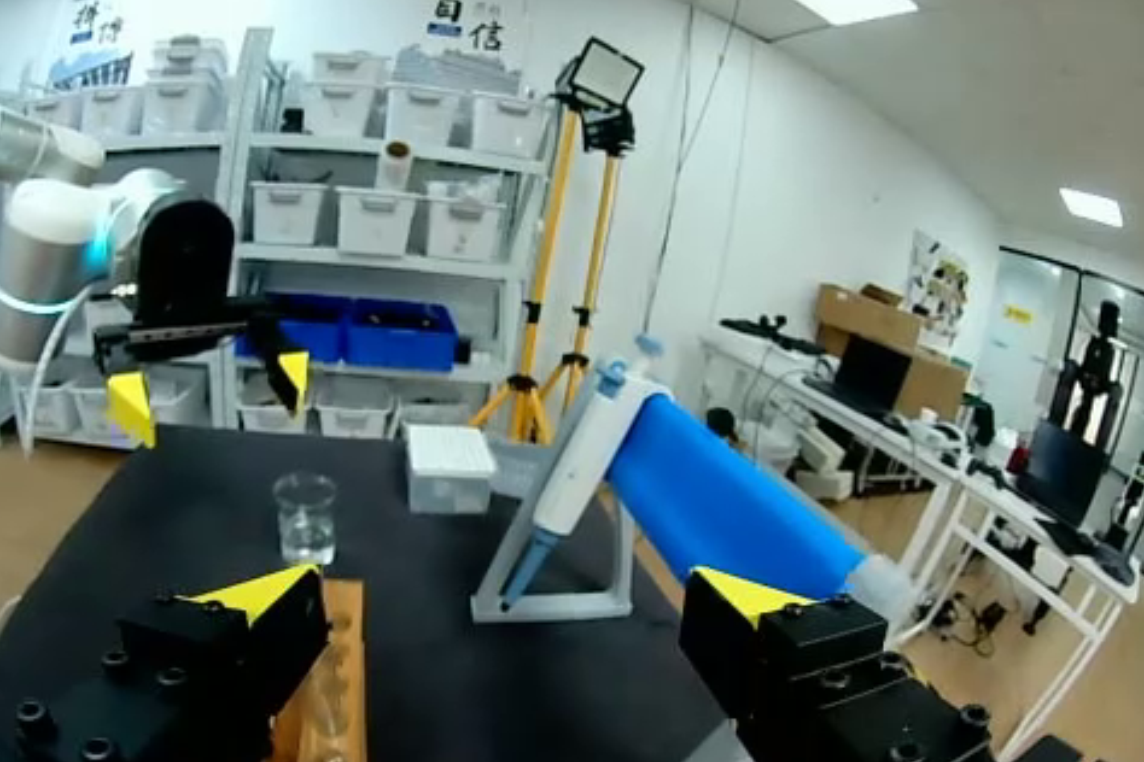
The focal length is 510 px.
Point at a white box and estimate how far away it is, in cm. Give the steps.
Location: (452, 464)
Edge pixels: (406, 470), (498, 470)
Apparent span = 498 - 406 = 92 px
True span ≈ 11.3 cm
Depth = focal length * true span / apparent span = 510 * 11.3 / 92 = 62.6 cm
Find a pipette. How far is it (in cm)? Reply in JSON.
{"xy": [575, 459], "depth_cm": 32.5}
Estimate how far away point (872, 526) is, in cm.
226.3
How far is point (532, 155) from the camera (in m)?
1.79
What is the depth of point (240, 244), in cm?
163.5
